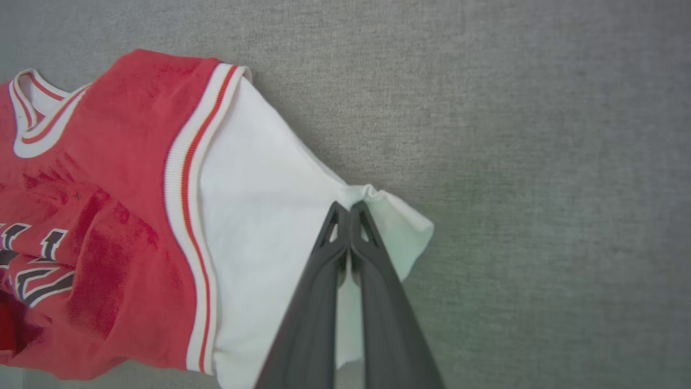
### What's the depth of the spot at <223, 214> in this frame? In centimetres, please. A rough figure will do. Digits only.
12

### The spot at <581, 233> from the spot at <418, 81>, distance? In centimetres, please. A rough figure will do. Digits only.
9

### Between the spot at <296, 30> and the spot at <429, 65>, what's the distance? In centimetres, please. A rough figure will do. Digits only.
7

